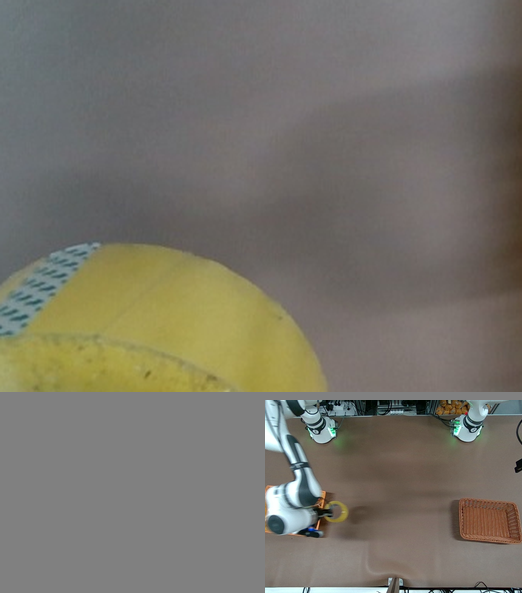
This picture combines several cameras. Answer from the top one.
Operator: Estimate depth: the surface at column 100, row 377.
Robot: 4.6 inches
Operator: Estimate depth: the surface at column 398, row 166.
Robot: 10.5 inches
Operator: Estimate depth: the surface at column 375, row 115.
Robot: 10.2 inches
